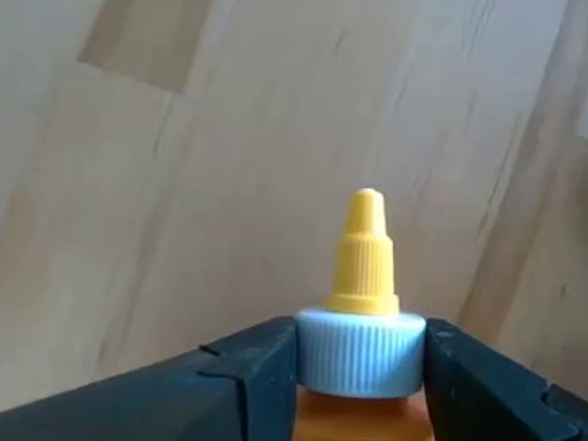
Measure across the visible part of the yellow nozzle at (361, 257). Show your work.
Physical size: about 2.5 cm
Opposite edges: (361, 190), (361, 313)
Size in the image = 313 - 190 = 123 px
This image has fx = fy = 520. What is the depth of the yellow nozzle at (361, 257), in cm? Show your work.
Depth = focal length * physical size / size in the image = 520 * 2.5 / 123 = 10.6 cm
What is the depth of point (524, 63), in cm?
12.0
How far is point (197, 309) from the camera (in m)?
0.131
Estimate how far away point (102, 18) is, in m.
0.137
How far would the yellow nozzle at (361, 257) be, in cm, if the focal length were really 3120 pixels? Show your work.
Depth = focal length * physical size / size in the image = 3120 * 2.5 / 123 = 63.4 cm
